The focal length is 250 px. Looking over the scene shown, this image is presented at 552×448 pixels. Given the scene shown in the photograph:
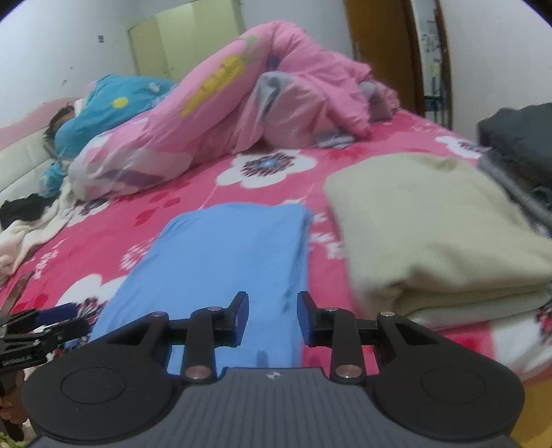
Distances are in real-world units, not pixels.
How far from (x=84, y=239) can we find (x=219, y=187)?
0.347 meters

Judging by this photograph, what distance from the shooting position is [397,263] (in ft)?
0.502

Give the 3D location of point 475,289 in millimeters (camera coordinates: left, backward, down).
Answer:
(-150, -145, 40)

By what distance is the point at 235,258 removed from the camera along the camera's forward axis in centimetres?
29.5

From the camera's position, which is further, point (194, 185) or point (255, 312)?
point (194, 185)

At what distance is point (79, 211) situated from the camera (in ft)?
2.239

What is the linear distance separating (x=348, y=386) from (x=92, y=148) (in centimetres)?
86.9

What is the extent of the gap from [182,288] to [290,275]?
0.392 ft

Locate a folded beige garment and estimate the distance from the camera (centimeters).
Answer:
(435, 227), 17.2 centimeters

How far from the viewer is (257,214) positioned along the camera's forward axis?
0.360 metres

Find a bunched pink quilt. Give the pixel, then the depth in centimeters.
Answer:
(242, 103), 67.0 centimeters

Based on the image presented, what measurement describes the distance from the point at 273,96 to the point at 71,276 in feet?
1.983

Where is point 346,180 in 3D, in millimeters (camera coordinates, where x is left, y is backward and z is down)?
(-88, -297, -68)

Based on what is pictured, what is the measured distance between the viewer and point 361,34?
1616 millimetres

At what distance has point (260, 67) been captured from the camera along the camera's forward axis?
66.7cm

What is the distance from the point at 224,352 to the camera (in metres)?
0.191

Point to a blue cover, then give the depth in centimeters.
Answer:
[104,107], 70.3 centimeters

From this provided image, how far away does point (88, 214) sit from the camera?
2.062 ft

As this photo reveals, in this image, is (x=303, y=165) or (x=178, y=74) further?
(x=178, y=74)

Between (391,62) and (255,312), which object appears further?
(391,62)
